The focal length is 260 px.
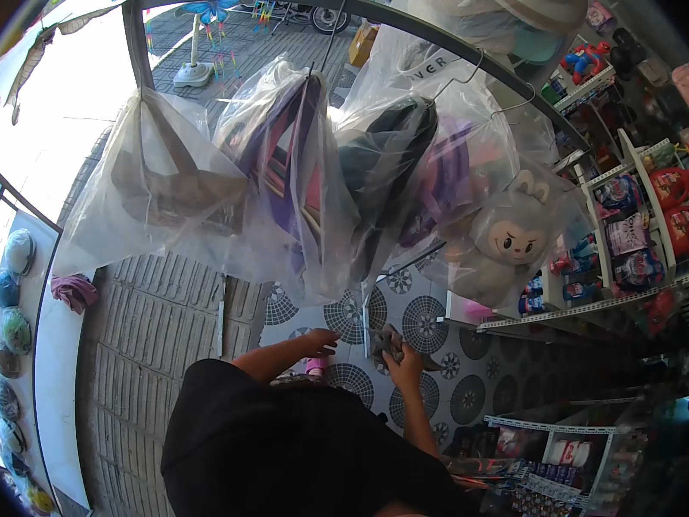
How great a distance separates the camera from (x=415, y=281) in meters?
1.620

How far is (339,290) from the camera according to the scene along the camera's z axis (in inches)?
21.14

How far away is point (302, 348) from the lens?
53.1cm

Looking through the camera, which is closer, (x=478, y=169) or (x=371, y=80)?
(x=478, y=169)

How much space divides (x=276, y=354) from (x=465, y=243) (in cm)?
45.1

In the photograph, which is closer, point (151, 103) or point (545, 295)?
point (151, 103)

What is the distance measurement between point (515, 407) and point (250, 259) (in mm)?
2321

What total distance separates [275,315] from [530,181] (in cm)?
122.9

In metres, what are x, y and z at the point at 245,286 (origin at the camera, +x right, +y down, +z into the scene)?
(-0.514, 0.145, 1.293)

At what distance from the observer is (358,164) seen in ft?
1.442

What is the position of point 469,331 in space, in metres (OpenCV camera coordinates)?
(0.887, 0.515, 1.674)

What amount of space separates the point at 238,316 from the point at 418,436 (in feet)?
3.528

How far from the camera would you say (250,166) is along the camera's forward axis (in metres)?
0.425

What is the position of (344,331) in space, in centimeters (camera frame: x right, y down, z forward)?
(0.2, 39.8, 140.0)

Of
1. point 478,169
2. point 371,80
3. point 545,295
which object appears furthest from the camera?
point 545,295

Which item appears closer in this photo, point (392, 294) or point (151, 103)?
point (151, 103)

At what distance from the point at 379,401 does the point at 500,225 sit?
4.147 feet

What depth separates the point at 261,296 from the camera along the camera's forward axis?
130.3 cm

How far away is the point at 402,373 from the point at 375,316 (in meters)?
0.966

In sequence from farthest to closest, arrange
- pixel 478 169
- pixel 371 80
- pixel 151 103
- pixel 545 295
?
pixel 545 295, pixel 371 80, pixel 478 169, pixel 151 103

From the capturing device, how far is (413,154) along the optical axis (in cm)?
40.3

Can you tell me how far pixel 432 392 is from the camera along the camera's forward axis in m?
1.443

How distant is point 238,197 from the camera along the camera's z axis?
16.78 inches
